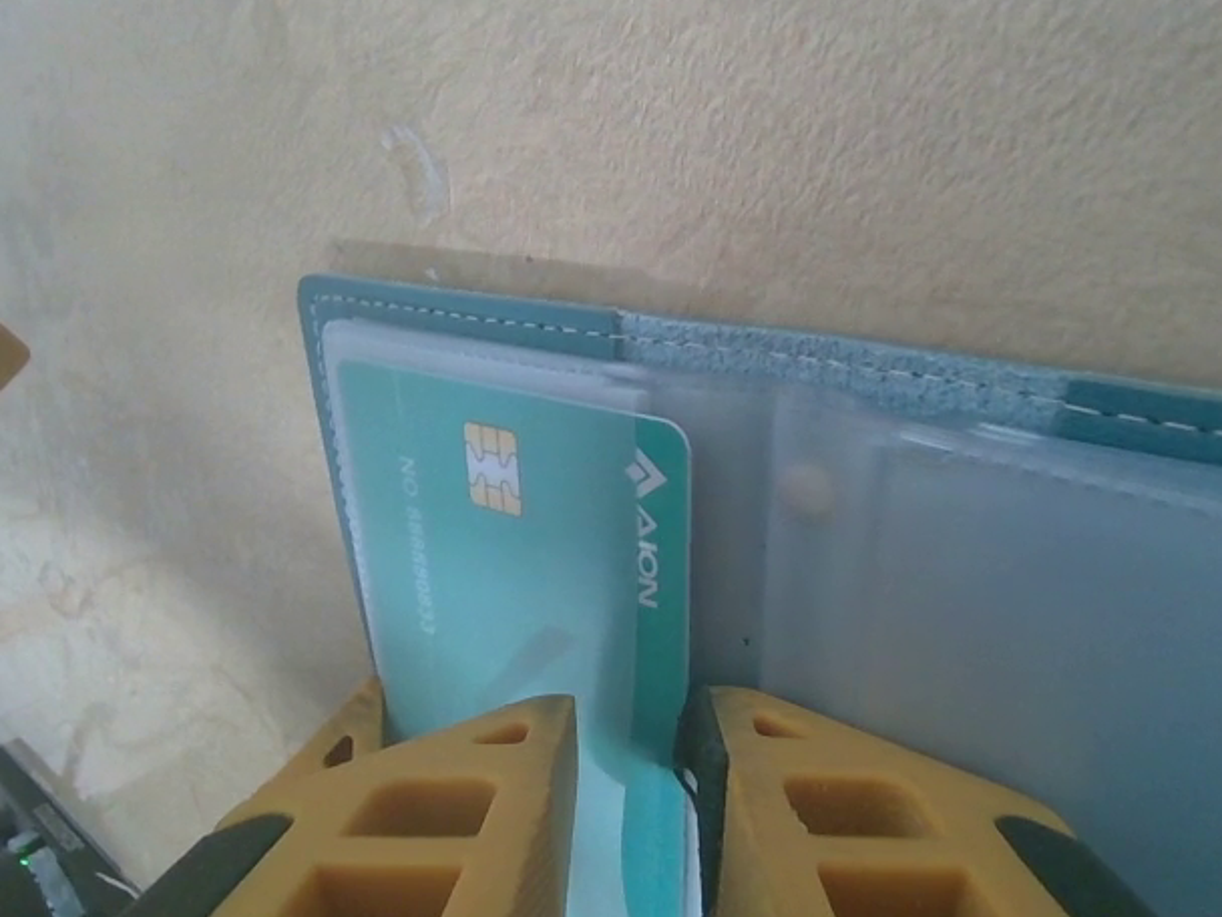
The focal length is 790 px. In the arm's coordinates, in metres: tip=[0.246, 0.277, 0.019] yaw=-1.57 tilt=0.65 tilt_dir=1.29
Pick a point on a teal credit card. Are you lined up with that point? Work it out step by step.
Teal credit card: pixel (519, 521)
Spot straight below the gripper: (644, 727)
Offset right in the picture ≈ -0.018 m
Offset up in the picture ≈ 0.022 m
Picture right, in the arm's axes = (cos(yaw), sin(yaw)) = (cos(-1.57), sin(-1.57)) = (0.001, -1.000)
Picture up, in the arm's axes = (-sin(yaw), cos(yaw)) = (1.000, 0.001)
Move = offset right × picture right + offset up × picture up = -0.018 × (0.001, -1.000) + 0.022 × (1.000, 0.001) = (0.022, 0.018) m
Goal = tip + move = (0.246, 0.277) + (0.022, 0.018) = (0.268, 0.295) m
Distance to move = √(0.022² + 0.018²) = 0.028 m
Lined up (within 0.02 m)? 0.028 ≥ 0.02, so no
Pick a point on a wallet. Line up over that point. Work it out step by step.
Wallet: pixel (1011, 568)
Spot straight below the gripper: (644, 727)
Offset right in the picture ≈ 0.036 m
Offset up in the picture ≈ 0.030 m
Picture right, in the arm's axes = (cos(yaw), sin(yaw)) = (cos(-1.57), sin(-1.57)) = (0.001, -1.000)
Picture up, in the arm's axes = (-sin(yaw), cos(yaw)) = (1.000, 0.001)
Move = offset right × picture right + offset up × picture up = 0.036 × (0.001, -1.000) + 0.030 × (1.000, 0.001) = (0.030, -0.036) m
Goal = tip + move = (0.246, 0.277) + (0.030, -0.036) = (0.276, 0.241) m
Distance to move = √(0.030² + (-0.036)²) = 0.047 m
Lined up to begin with (within 0.02 m)? 0.047 ≥ 0.02, so no
